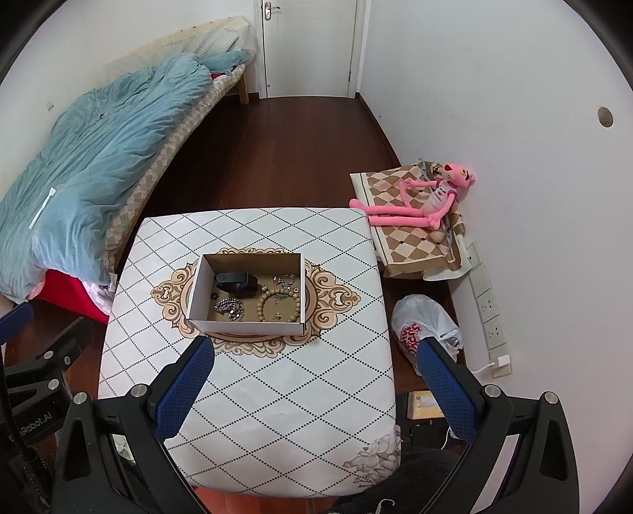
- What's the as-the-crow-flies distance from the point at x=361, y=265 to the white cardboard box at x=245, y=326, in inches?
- It comes to 9.9 in.
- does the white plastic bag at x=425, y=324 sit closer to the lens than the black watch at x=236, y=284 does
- no
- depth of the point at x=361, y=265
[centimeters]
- It's 47.7 cm away.
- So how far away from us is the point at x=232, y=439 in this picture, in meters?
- It's 0.305 m away.
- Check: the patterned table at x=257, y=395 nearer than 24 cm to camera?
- no
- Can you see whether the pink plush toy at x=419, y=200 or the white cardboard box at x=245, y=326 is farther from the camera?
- That would be the pink plush toy.
